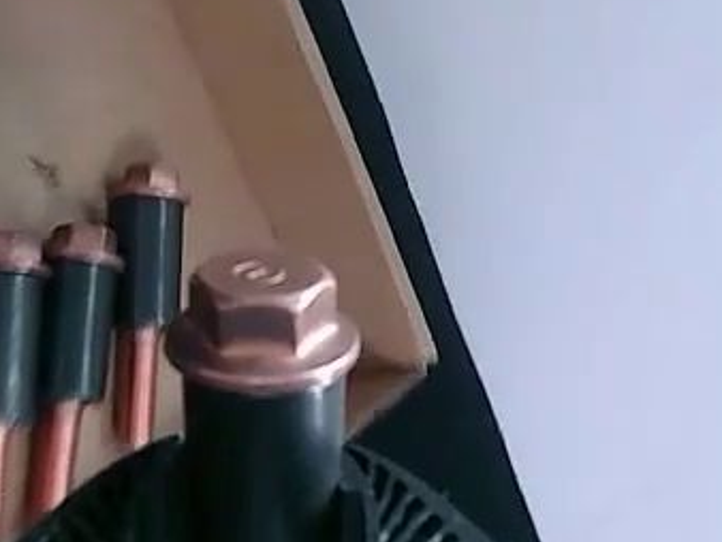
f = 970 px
What depth would a depth sensor at the camera report for the surface at [564, 308] (millimetres)? Answer in a sentence.
Its depth is about 447 millimeters.
What's the depth to the surface at [257, 60] (millimetres)? Tell me briefly.
339 millimeters or so.
Find the depth of the surface at [567, 92]. Answer in millimetres. Tell me briefly.
Around 410 millimeters.
What's the distance to the surface at [122, 340] from the camera position (millimetres)? Tell me briefly.
Looks like 289 millimeters.
Answer this for the image: the surface at [270, 351] closer to the camera than the surface at [571, 73]?
yep
Give the depth of the surface at [584, 374] relative to the camera. Answer in millimetres. Answer in a sentence.
I'd estimate 456 millimeters.
